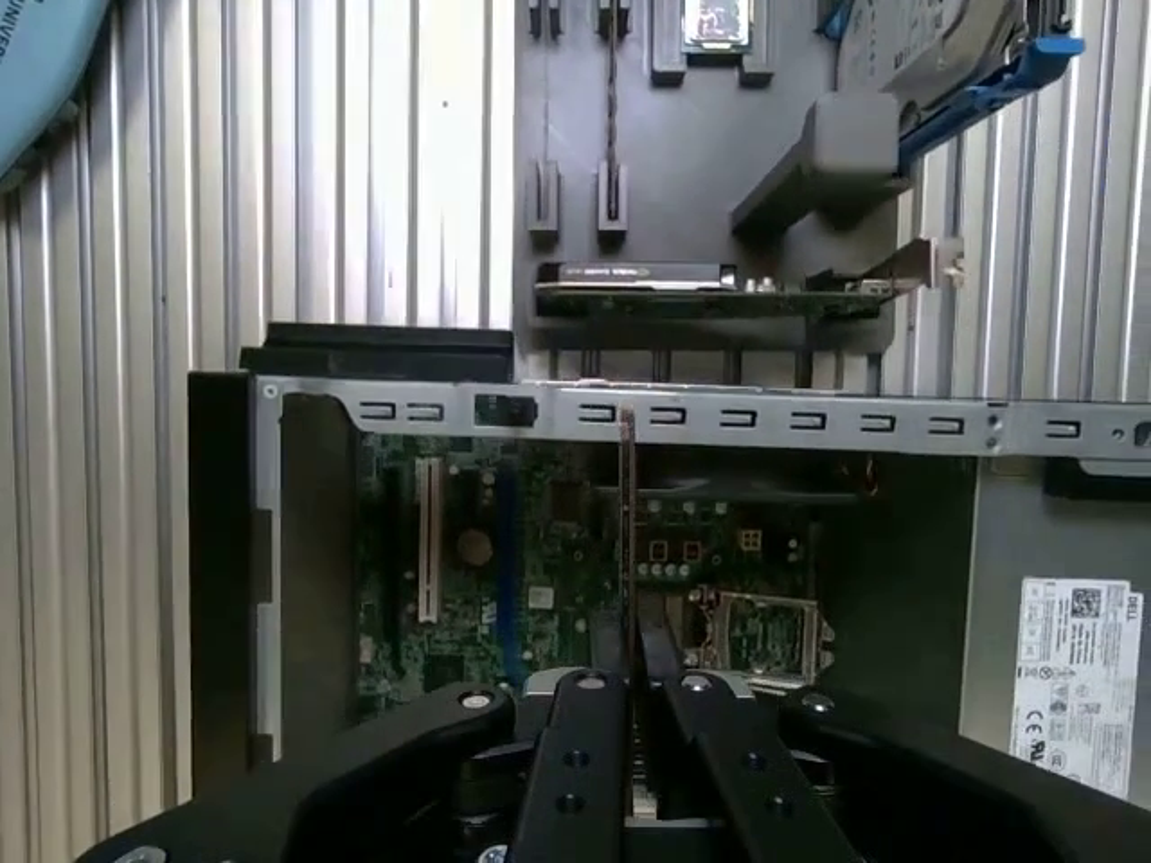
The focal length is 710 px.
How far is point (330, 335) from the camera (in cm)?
25.2
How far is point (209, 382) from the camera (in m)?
0.221
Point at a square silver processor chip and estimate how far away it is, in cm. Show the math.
Location: (705, 31)
Edges: (684, 26), (749, 26)
Size in the image = 749 - 684 = 65 px
True size: about 3.3 cm
Distance = focal length * true size / size in the image = 710 * 3.3 / 65 = 36.0 cm
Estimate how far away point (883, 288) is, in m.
0.309
